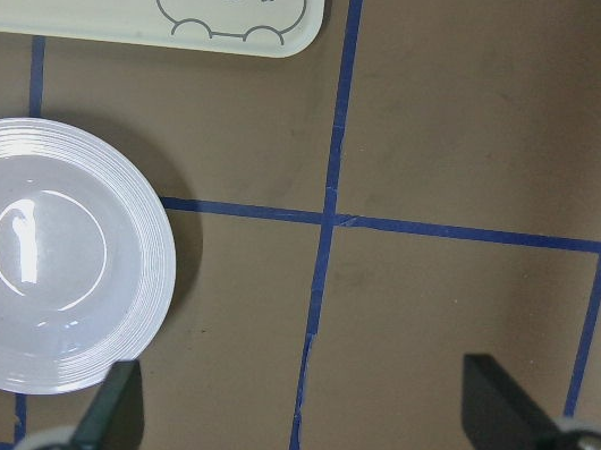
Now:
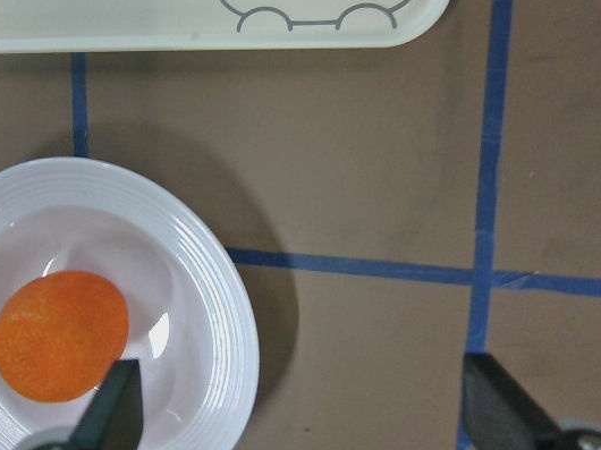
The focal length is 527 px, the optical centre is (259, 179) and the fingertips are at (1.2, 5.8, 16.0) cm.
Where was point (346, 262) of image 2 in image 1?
[239, 207]
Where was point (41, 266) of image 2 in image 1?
out of view
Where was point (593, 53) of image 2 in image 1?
[403, 75]
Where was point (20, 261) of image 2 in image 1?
out of view
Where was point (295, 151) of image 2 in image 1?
[207, 126]
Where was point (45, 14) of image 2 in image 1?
[14, 1]
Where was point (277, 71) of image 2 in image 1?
[198, 66]
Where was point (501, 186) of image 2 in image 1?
[343, 158]
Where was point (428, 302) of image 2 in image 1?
[292, 235]
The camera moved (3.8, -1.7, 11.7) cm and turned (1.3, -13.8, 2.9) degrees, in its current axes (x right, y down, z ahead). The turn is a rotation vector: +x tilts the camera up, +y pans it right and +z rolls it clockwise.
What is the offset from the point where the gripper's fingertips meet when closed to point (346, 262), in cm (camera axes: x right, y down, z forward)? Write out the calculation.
Match in image 1: (239, 207)
Lens distortion: small
With the camera's turn undone = (239, 207) rotated by (-1.3, 13.8, -2.9) degrees = (369, 217)
Disparity in y = 217 - 262 = -45 px
Pixels from centre = 217 - 179 = 38 px
Depth = (focal length × move down - pixels from centre × move ahead) / disparity = (527 × (-1.7) - 38 × 11.7) / (-45) = (-895.9 - 444.6) / (-45) = -1340.5 / (-45) = 29.8 cm
Right of the camera = (x - centre x) × depth / focal length = (346 - 259) × 29.8 / 527 = 4.9 cm
Down from the camera = (y - centre y) × depth / focal length = (262 - 179) × 29.8 / 527 = 4.7 cm
Offset = (right, down, depth) - fingertips = (4.9, 4.7, 29.8) - (1.2, 5.8, 16.0) = (3.7, -1.1, 13.8) cm
Between the fingers? no
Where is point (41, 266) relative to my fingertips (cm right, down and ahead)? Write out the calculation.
Match in image 1: out of view, so can't triangulate
Estimated depth ≈ 34.4 cm
Right of the camera = (x - centre x) × depth / focal length = (41 - 259) × 34.4 / 527 = -14.2 cm
Down from the camera = (y - centre y) × depth / focal length = (266 - 179) × 34.4 / 527 = 5.7 cm
Offset = (right, down, depth) - fingertips = (-14.2, 5.7, 34.4) - (1.2, 5.8, 16.0) = (-15.4, -0.1, 18.4) cm
Between the fingers? no
